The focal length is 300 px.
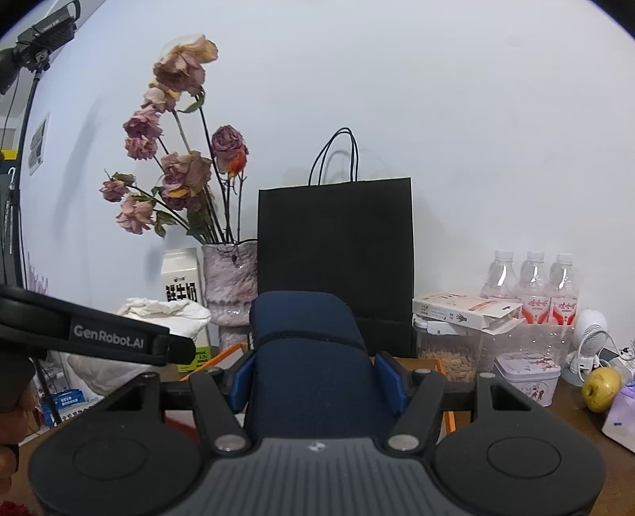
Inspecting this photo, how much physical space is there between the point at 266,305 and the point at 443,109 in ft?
1.598

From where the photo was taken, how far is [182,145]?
2.057 feet

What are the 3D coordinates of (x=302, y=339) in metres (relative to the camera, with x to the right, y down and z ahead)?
(-0.007, 0.024, 0.131)

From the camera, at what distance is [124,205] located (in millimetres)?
413

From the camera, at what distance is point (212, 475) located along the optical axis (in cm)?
4.4

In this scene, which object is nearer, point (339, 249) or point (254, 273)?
point (339, 249)

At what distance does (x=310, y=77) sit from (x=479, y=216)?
1.392 ft

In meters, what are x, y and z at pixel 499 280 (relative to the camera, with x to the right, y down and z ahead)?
(0.301, -0.009, 0.427)

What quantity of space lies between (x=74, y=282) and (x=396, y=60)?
1.376 meters

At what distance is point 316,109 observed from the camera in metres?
0.502

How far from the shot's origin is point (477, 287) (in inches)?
18.38

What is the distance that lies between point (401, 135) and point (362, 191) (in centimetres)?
17.2

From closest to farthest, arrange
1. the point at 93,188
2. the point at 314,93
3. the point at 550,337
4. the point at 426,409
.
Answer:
the point at 426,409 → the point at 550,337 → the point at 314,93 → the point at 93,188

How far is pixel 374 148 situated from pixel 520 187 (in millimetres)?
271

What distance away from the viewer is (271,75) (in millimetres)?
516

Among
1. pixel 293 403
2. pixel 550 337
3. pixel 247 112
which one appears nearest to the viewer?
pixel 293 403

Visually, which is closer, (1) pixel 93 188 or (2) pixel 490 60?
(2) pixel 490 60

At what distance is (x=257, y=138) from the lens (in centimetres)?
55.6

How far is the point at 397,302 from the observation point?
0.401m

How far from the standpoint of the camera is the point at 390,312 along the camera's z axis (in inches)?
16.04

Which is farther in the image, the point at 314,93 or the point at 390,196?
the point at 314,93

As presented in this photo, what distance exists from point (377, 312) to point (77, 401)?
1540 millimetres

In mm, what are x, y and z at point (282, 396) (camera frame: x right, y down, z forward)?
(-13, 40, 101)
